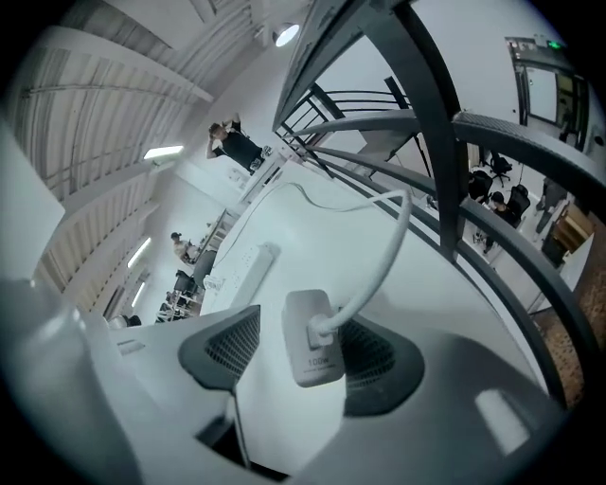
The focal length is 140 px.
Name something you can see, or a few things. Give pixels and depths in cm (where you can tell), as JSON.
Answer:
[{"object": "white charger brick", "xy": [311, 346]}, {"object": "strip", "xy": [251, 264], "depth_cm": 23.4}]

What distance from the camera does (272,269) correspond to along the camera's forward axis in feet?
0.737

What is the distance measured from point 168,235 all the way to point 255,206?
16.641 ft

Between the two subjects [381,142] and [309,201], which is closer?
[309,201]

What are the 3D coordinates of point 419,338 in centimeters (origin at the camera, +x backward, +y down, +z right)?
(-6.3, 6.2, 7.4)

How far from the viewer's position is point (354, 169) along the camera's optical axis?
2.815 meters

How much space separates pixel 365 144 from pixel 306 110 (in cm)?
145.4

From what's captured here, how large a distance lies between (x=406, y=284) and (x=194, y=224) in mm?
4859

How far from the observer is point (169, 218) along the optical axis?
3.326 meters

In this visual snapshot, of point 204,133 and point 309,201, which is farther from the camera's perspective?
point 204,133

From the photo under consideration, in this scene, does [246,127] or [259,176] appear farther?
[246,127]

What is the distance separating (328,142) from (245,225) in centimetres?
229.6

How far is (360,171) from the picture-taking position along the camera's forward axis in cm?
288.4

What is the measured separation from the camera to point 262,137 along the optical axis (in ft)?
9.072

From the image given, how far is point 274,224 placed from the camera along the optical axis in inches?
12.20

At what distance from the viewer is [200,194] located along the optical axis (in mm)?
3266

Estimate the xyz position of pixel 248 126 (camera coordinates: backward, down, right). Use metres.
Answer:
(-2.551, -2.448, -1.150)

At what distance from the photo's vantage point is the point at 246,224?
19.75 inches
